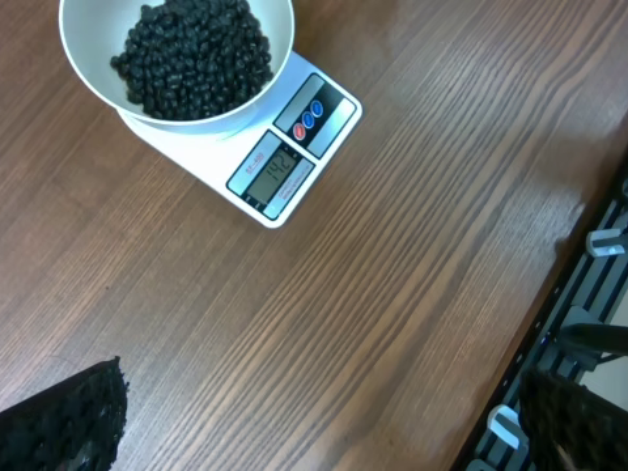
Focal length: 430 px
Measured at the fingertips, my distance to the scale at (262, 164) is 31.5 cm.
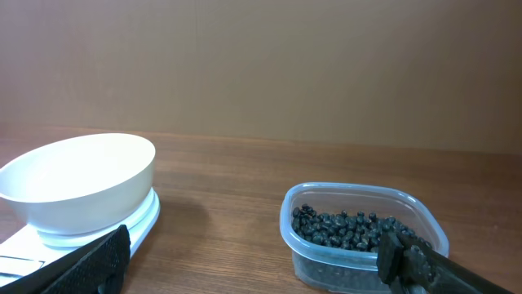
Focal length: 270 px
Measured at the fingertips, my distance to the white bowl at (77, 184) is 37.9 cm.
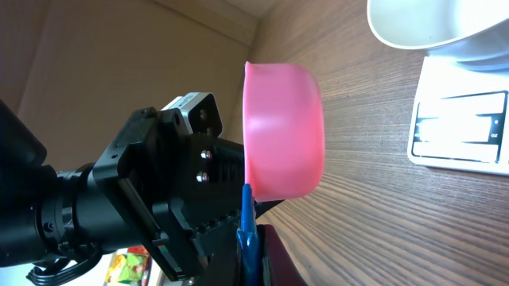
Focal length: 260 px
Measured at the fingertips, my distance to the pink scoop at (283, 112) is 5.2 cm.
